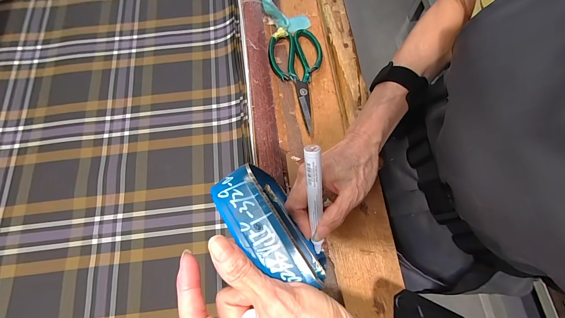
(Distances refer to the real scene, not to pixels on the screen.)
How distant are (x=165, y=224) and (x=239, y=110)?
170mm

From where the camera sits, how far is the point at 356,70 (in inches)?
14.38

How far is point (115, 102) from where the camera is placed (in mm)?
359

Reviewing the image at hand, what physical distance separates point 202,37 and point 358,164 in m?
0.302

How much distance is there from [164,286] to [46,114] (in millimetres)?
288

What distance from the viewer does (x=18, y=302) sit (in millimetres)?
286

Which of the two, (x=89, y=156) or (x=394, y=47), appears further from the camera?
(x=394, y=47)

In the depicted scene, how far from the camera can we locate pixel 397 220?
0.368 meters

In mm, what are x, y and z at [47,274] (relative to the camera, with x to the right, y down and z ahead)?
(-267, 132, 295)

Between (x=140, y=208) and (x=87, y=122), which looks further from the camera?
(x=87, y=122)

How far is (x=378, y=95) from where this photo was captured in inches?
11.99

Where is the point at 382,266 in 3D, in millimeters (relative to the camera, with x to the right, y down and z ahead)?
(124, 132, 320)

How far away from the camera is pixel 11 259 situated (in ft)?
0.978

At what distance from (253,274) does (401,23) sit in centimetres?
168.8

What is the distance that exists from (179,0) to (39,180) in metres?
0.335

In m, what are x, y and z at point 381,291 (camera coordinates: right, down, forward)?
(0.118, 0.159, 0.310)

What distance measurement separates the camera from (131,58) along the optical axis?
0.381m

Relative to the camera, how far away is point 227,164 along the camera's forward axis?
0.334 m

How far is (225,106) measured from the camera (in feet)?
1.171

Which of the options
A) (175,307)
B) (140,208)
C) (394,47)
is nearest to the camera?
(175,307)

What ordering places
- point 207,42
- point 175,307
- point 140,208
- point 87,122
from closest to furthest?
1. point 175,307
2. point 140,208
3. point 87,122
4. point 207,42

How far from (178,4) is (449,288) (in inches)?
23.93

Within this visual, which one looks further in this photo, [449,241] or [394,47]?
[394,47]
